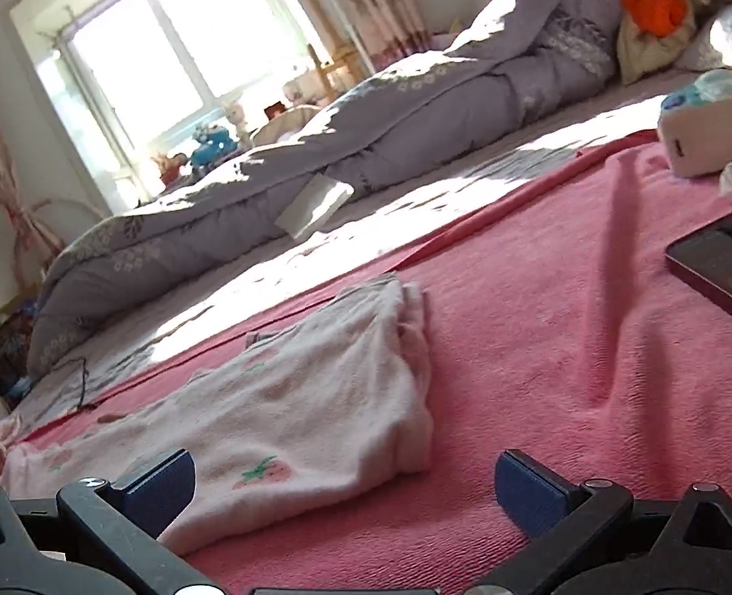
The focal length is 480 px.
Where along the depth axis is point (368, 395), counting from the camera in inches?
9.0 inches.

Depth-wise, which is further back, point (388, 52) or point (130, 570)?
Point (388, 52).

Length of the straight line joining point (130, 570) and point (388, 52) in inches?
93.9 inches.

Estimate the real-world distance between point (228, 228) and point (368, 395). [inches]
34.1 inches.

